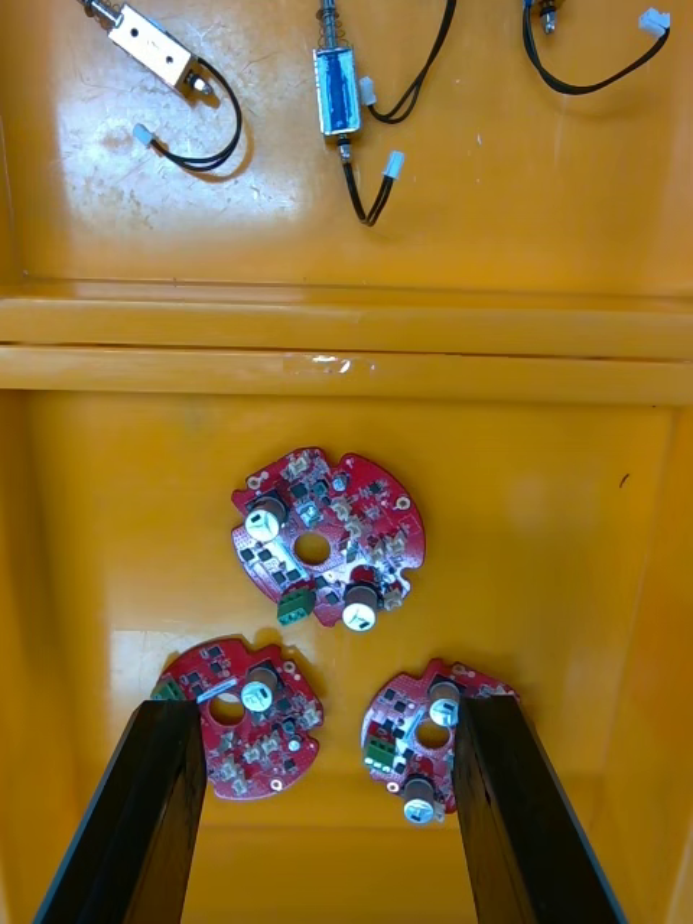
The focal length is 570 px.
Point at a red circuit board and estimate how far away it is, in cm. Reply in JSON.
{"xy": [368, 524], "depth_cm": 26.1}
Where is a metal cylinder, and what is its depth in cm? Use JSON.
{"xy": [419, 800], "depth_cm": 29.6}
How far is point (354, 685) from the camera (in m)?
0.302
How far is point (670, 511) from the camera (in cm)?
26.5
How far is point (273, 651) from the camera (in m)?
0.293
